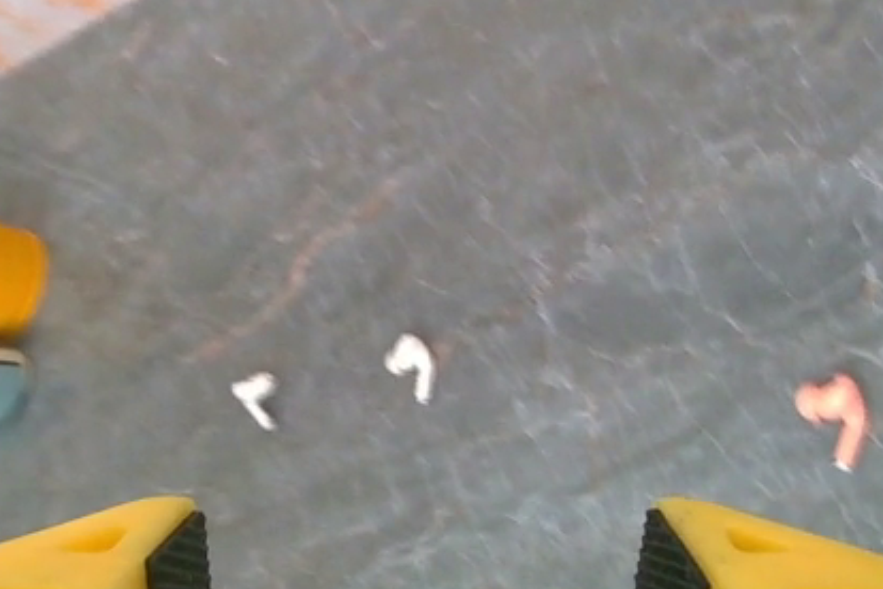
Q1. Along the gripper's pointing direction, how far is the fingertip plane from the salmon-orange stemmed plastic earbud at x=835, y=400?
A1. Roughly 17.2 cm.

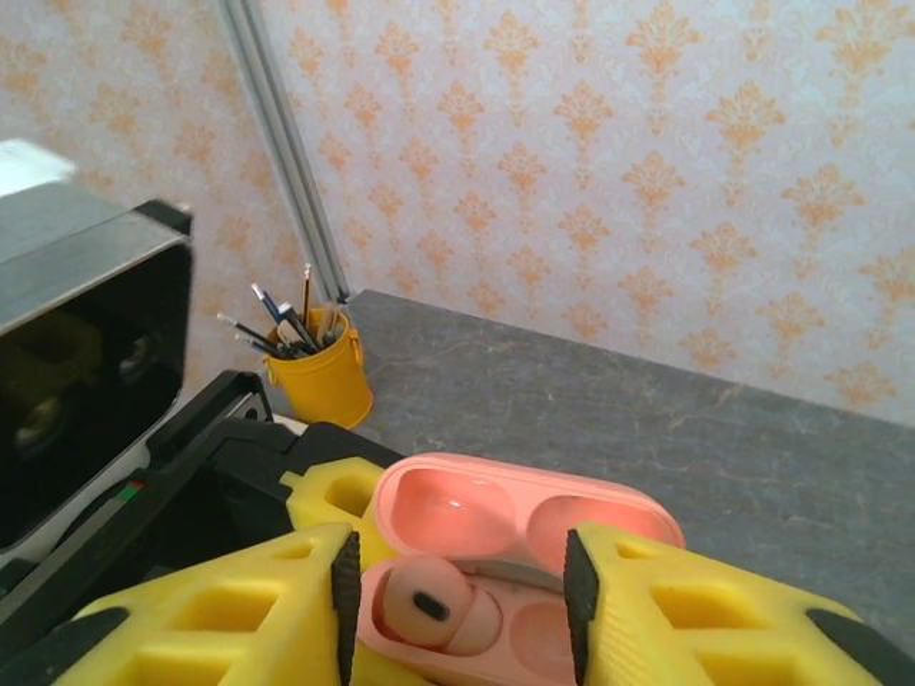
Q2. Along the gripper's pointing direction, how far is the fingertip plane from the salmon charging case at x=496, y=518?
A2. Roughly 1.7 cm.

